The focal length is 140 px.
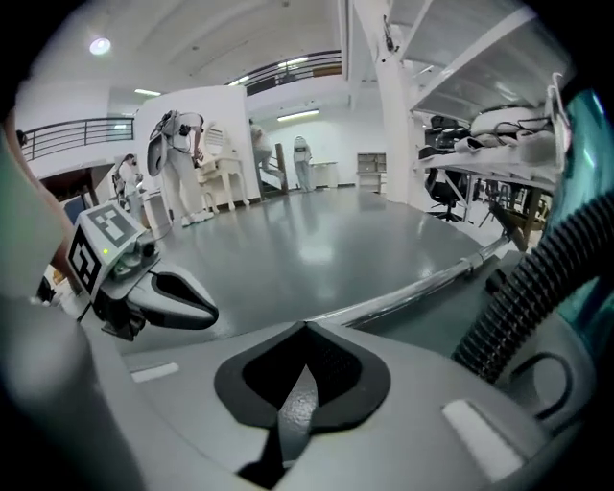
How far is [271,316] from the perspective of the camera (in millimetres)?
239

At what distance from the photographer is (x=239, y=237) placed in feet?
2.315

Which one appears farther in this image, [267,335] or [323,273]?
[323,273]

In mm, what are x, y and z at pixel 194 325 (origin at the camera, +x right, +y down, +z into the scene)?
(-123, 84, 125)

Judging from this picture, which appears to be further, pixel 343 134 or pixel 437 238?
pixel 343 134

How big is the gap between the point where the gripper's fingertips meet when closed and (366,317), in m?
0.123

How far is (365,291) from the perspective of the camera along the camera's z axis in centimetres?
26.4

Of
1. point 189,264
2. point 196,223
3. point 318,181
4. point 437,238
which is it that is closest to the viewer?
point 437,238

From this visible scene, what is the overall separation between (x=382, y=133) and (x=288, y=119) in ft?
10.092

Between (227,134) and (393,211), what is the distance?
2721 mm

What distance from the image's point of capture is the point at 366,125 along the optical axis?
3.600 m

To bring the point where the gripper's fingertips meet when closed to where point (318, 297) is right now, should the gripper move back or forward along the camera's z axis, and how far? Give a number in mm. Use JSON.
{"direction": "forward", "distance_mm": 163}

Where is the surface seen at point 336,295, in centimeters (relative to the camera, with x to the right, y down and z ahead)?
(5.7, 8.9, 26.5)

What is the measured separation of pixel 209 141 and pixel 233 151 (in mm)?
567

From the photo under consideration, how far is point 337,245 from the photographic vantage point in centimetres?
47.0

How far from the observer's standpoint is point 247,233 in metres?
0.756

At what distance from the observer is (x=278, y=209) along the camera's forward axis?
53.42 inches

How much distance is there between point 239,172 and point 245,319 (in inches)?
96.44

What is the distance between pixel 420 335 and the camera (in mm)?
158

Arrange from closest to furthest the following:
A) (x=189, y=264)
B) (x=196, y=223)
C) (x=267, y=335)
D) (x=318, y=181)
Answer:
(x=267, y=335), (x=189, y=264), (x=196, y=223), (x=318, y=181)

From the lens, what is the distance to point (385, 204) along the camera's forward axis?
101.7 cm

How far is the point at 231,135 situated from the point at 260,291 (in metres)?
2.768

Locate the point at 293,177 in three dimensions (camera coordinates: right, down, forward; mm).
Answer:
(-455, -2424, 4638)

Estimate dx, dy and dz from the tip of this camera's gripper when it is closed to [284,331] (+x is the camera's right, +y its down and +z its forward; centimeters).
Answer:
(-0.8, 0.4, -1.4)

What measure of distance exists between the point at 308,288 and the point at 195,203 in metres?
1.932

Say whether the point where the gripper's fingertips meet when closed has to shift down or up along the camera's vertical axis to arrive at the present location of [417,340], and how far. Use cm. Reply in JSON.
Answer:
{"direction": "down", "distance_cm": 7.5}

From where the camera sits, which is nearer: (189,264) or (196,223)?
(189,264)
